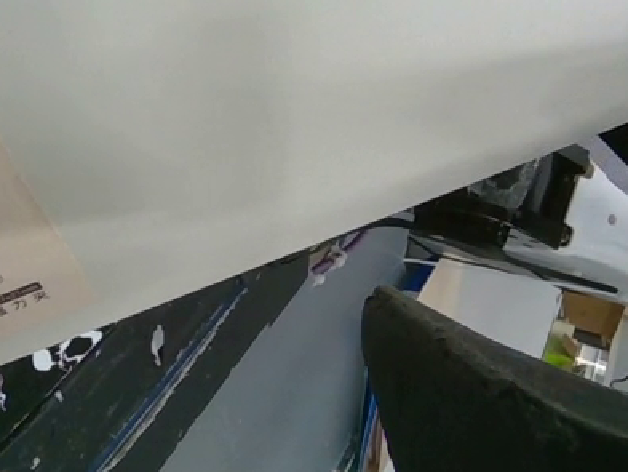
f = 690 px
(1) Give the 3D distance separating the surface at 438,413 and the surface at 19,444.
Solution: Around 21.0 cm
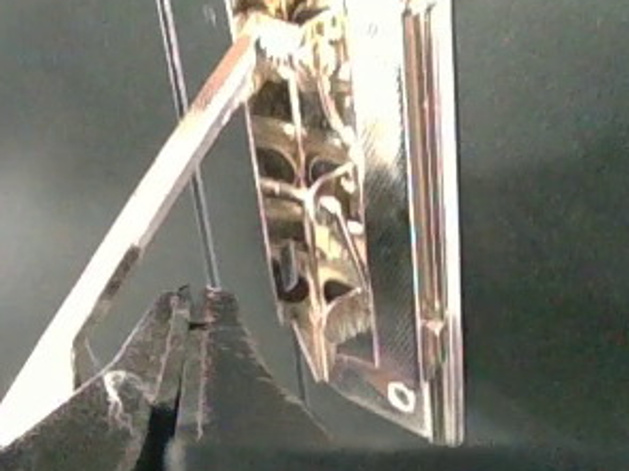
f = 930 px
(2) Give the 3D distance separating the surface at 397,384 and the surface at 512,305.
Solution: Around 3.0 cm
